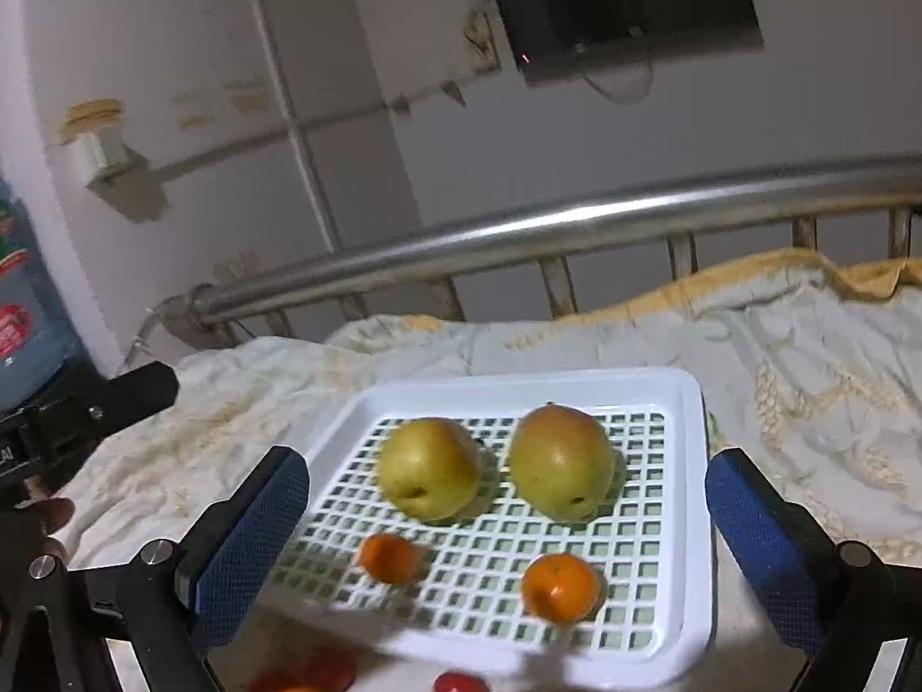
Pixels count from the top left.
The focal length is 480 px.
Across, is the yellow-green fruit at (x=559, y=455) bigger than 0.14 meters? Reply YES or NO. NO
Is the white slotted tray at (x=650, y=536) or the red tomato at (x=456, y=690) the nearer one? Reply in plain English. Going with the red tomato.
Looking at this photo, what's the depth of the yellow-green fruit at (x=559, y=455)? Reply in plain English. Somewhere near 0.275 meters.
